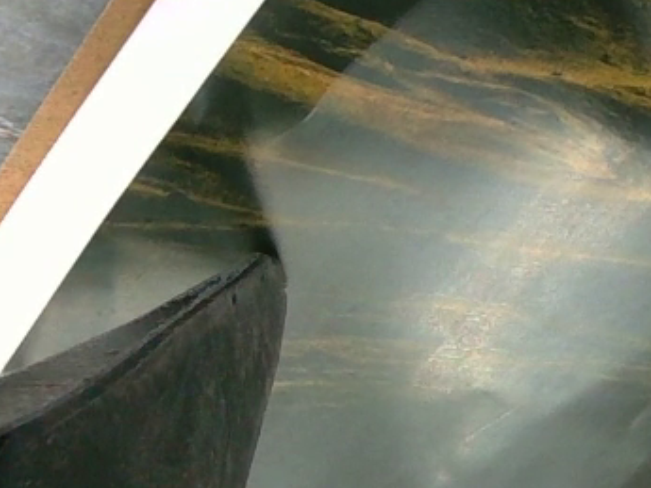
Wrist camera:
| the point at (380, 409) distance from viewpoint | 18.8 centimeters |
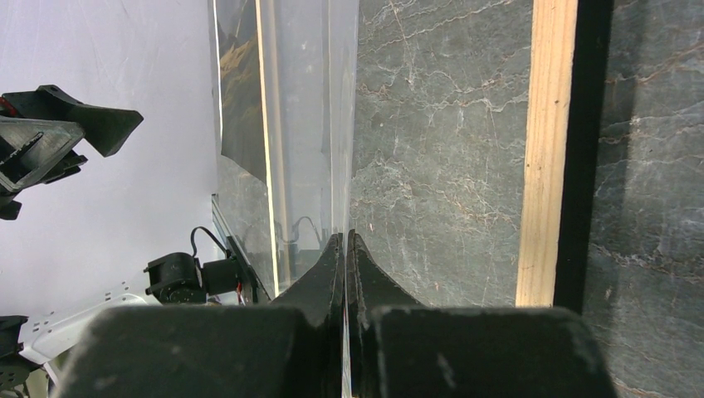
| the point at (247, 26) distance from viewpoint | 47.0 centimeters |
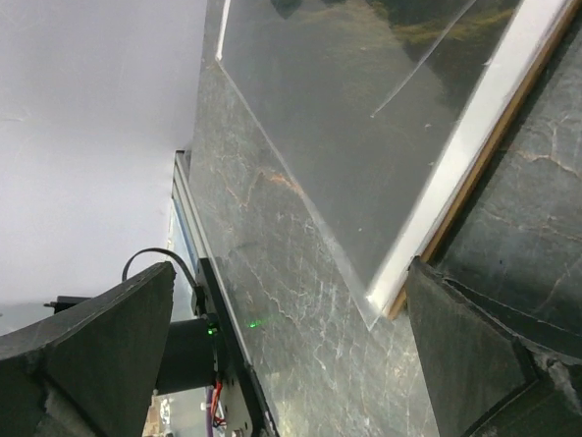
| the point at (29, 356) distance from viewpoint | 6.8 centimeters |
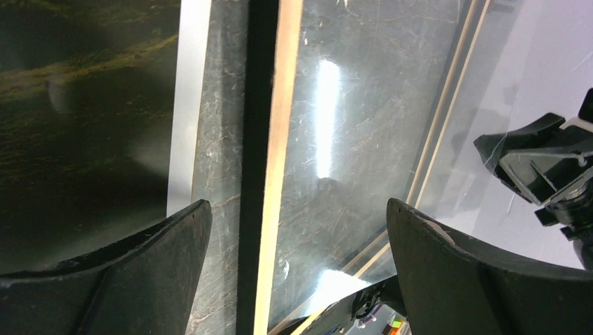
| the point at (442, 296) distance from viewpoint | 9.0 centimeters |
